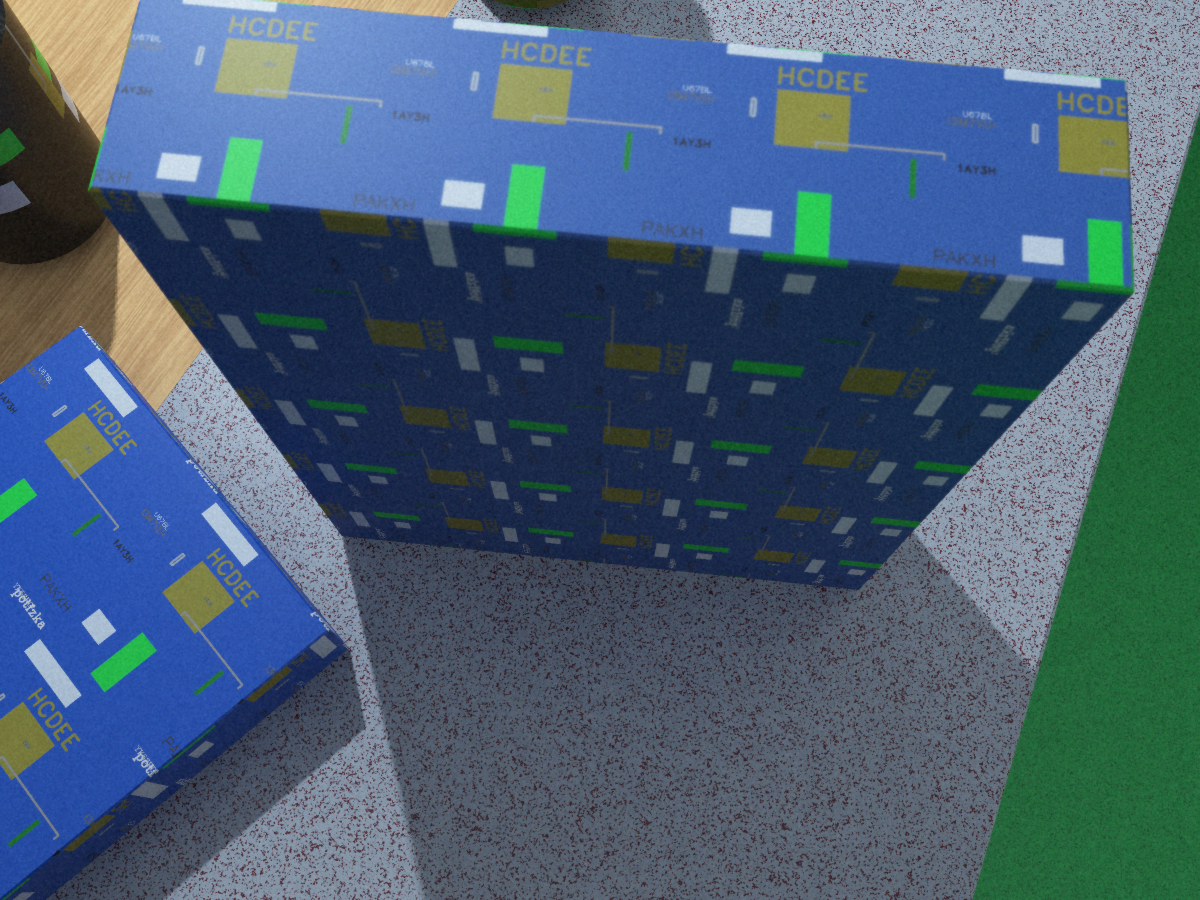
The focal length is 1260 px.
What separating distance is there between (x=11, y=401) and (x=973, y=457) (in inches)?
14.87

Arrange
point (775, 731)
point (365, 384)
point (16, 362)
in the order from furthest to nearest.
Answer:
point (16, 362), point (775, 731), point (365, 384)

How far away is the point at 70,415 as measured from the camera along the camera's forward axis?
1.668 ft

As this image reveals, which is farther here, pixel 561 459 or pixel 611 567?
pixel 611 567

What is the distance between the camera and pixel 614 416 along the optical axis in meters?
0.362

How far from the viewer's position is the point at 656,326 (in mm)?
300

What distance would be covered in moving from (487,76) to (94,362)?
0.306 meters

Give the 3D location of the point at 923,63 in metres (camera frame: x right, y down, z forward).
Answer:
(0.071, -0.085, 0.277)

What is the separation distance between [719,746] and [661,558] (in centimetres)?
7.9

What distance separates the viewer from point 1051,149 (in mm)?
270

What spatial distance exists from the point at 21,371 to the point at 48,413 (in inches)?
0.90

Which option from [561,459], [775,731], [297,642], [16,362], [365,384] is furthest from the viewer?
[16,362]

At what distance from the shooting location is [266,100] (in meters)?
0.273

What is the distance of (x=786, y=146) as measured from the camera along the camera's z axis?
0.270 meters

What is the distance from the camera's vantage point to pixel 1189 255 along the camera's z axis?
1.301 metres

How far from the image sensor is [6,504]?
0.496m

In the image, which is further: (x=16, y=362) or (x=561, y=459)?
(x=16, y=362)

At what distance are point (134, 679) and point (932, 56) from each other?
462 millimetres

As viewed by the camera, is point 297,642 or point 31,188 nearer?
point 297,642

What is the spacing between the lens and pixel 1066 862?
110.8 cm

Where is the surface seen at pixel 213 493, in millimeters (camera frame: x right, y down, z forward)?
(-153, 17, 498)

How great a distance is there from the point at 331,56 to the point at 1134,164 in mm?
451

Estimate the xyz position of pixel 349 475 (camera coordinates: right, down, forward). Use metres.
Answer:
(-0.089, 0.009, 0.447)
